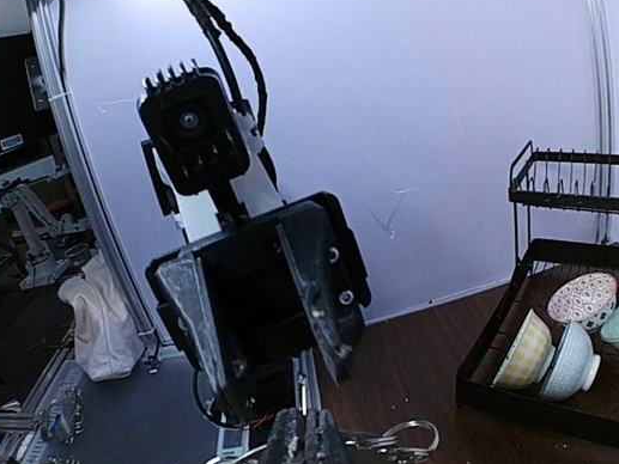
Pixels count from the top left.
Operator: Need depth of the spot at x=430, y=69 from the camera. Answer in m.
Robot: around 0.633 m
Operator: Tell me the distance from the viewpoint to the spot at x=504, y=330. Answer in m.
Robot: around 0.597 m
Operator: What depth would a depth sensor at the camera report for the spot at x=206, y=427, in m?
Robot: around 0.563 m
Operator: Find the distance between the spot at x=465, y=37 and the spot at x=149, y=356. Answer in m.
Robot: around 0.837 m
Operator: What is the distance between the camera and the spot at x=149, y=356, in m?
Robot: around 0.738 m
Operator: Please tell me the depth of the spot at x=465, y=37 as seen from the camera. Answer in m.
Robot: around 0.613 m
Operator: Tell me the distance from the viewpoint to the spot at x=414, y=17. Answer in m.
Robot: around 0.596 m
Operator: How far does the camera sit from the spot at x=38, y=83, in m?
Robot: around 0.648 m
